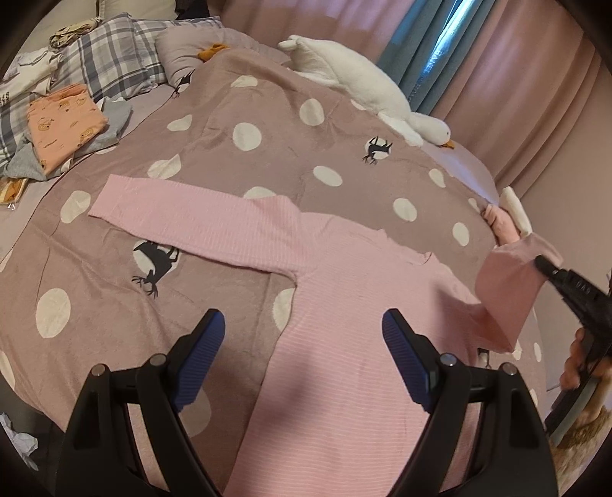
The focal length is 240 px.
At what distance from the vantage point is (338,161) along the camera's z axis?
1.753 ft

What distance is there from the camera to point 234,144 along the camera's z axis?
0.439m

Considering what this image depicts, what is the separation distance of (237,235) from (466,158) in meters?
1.218

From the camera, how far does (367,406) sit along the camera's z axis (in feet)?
0.767

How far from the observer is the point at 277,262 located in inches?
12.68

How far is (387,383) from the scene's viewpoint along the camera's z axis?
260mm

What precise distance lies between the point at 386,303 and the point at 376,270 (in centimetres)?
6.2

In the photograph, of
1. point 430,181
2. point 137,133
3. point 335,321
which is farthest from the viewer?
point 430,181

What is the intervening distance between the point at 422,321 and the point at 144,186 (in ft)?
1.689

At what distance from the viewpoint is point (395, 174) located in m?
0.555

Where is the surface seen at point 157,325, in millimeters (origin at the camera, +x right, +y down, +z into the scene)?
(-161, 82, 206)

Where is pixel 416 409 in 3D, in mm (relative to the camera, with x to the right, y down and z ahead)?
(153, 223, 245)

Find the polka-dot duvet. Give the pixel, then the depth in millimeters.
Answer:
(230, 153), 428 millimeters

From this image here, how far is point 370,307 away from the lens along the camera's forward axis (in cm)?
32.7

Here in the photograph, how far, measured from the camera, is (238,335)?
24.3 cm

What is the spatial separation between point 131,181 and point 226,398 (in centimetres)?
36.3

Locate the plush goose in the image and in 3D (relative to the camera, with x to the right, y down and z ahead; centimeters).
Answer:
(367, 84), at (18.7, -51.0, 57.5)

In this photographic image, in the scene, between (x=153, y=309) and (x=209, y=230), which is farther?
(x=209, y=230)

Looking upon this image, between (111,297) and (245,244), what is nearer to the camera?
(111,297)
